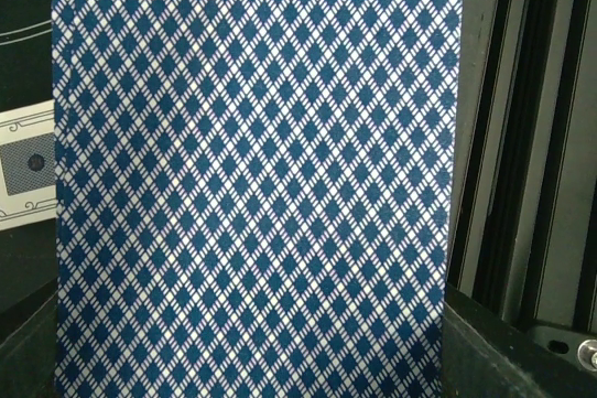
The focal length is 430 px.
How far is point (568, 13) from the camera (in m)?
0.255
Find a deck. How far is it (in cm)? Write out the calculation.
Pixel: (256, 144)
Endpoints: (56, 135), (453, 154)
Size in the image = √((453 − 56)² + (154 − 135)²) = 397 px
True size ≈ 6.3 cm
Depth = focal length × true size ÷ size in the image = 430 × 6.3 ÷ 397 = 6.8 cm
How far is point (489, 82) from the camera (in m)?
0.267
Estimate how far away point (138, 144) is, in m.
0.068
